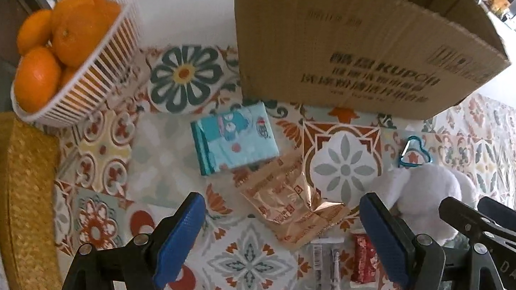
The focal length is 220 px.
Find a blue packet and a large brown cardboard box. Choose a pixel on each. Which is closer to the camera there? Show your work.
Blue packet: pixel (234, 139), depth ≈ 19.0 cm
Large brown cardboard box: pixel (345, 18), depth ≈ 11.1 cm
Depths: 11.1 < 19.0
Closer: large brown cardboard box
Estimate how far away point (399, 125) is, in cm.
24.4
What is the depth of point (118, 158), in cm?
19.7
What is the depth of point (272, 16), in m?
0.115
